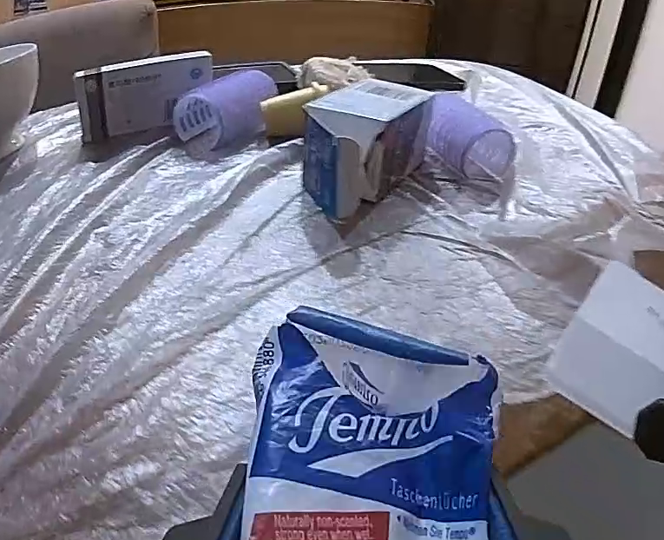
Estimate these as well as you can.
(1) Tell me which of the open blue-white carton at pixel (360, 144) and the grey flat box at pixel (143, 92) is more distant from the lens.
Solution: the grey flat box
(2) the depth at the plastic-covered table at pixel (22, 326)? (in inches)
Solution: approximately 6.7 in
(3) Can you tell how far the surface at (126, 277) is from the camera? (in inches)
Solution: approximately 7.7 in
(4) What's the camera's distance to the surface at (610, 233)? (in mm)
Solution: approximately 249 mm
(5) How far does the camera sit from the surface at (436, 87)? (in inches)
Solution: approximately 17.1 in
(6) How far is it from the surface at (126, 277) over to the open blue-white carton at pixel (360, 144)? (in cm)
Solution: approximately 12.1 cm
